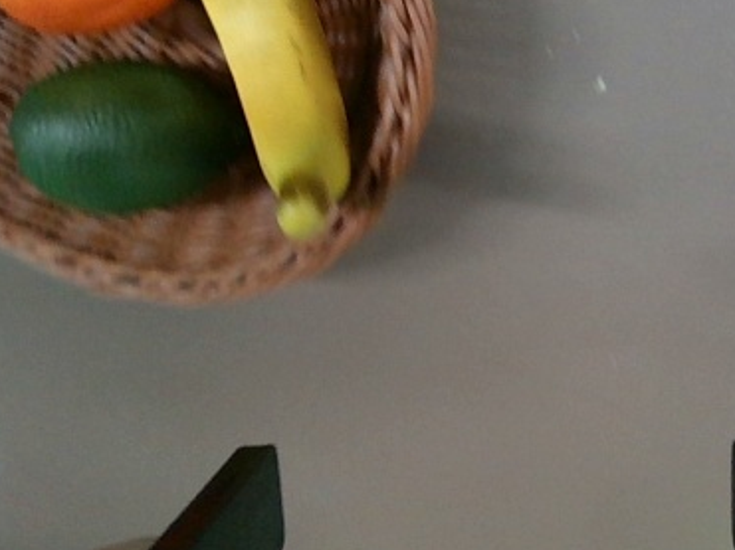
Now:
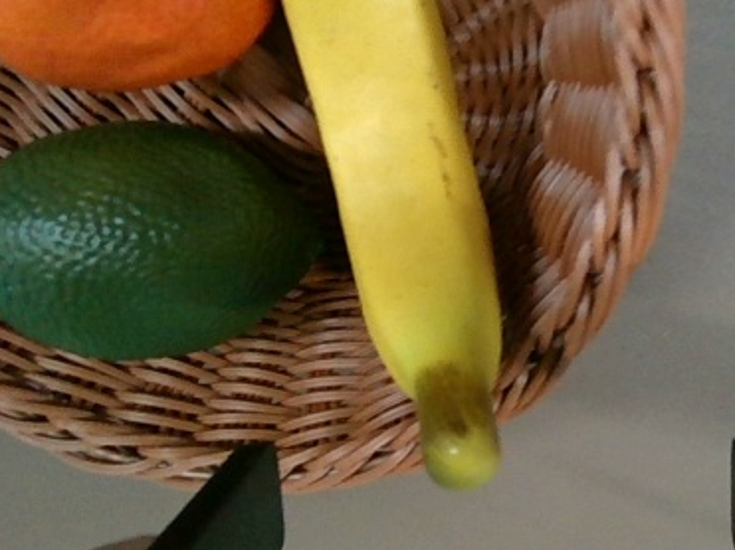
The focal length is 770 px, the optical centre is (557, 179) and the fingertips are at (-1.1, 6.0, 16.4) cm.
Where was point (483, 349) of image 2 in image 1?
[332, 173]
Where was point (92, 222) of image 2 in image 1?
[83, 117]
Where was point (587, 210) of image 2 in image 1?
[389, 80]
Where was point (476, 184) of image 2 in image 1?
[331, 75]
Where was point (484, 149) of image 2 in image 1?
[348, 56]
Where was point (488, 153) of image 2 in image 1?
[351, 59]
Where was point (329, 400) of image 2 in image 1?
[262, 239]
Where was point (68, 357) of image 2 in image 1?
[86, 221]
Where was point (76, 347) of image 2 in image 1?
[85, 203]
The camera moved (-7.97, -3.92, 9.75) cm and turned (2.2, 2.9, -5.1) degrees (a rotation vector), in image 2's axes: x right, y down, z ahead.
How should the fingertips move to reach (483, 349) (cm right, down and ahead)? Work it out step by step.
Same point in image 1: (332, 173)
Lens distortion: small
Without the rotation = (332, 173) rotated by (-2.2, -2.9, 5.1) degrees = (289, 181)
Shift in x = 289 - 483 = -194 px
Pixels from centre = 289 - 557 = -268 px
Depth = (focal length * move right - pixels from centre * move ahead) / shift = (770 * (-7.97) - (-268) * 9.75) / (-194) = (-6136.9 - (-2613)) / (-194) = -3523.9 / (-194) = 18.2 cm
Right of the camera = (x - centre x) * depth / focal length = (483 - 557) * 18.2 / 770 = -1.7 cm
Down from the camera = (y - centre y) * depth / focal length = (349 - 179) * 18.2 / 770 = 4.0 cm
From the fingertips = (right, down, depth) - fingertips = (-1.7, 4.0, 18.2) - (-1.1, 6.0, 16.4) = (-0.6, -2.0, 1.8) cm
If I closed now, would that point be between the fingertips? no
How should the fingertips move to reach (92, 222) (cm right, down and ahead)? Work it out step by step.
Same point in image 1: (83, 117)
Lens distortion: small
Without the rotation = (83, 117) rotated by (-2.2, -2.9, 5.1) degrees = (36, 100)
Shift in y = 100 - 222 = -122 px
Pixels from centre = 100 - 179 = -79 px
Depth = (focal length * move down - pixels from centre * move ahead) / shift = (770 * (-3.92) - (-79) * 9.75) / (-122) = (-3018.4 - (-770.25)) / (-122) = -2248.15 / (-122) = 18.4 cm
Right of the camera: about -11.3 cm
Down from the camera: about 1.1 cm
From the fingertips = (right, down, depth) - fingertips = (-11.3, 1.1, 18.4) - (-1.1, 6.0, 16.4) = (-10.2, -4.9, 2.0) cm
If I closed now, would that point be between the fingertips? no
